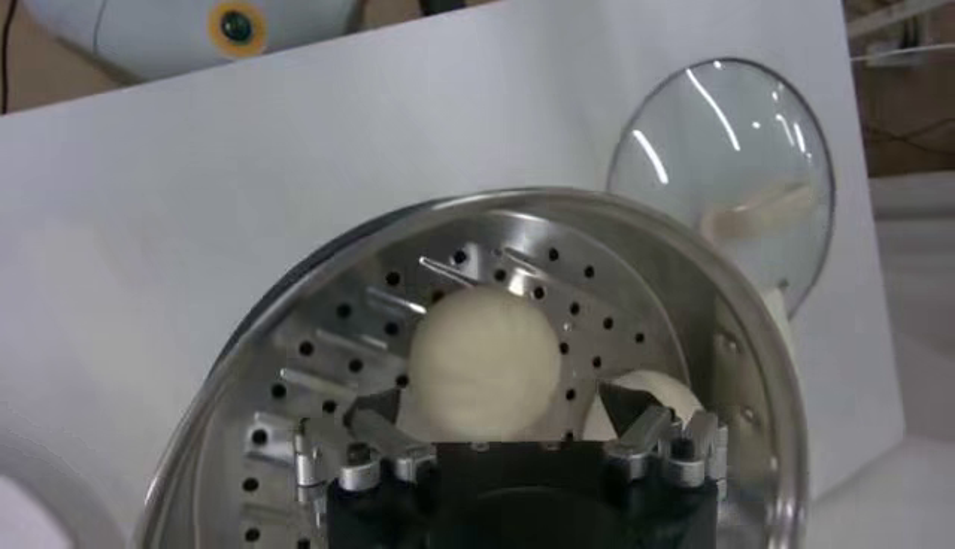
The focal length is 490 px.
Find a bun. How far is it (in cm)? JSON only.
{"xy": [485, 363], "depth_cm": 23.0}
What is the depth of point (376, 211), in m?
0.386
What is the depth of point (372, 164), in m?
0.382
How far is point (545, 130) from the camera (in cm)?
42.9
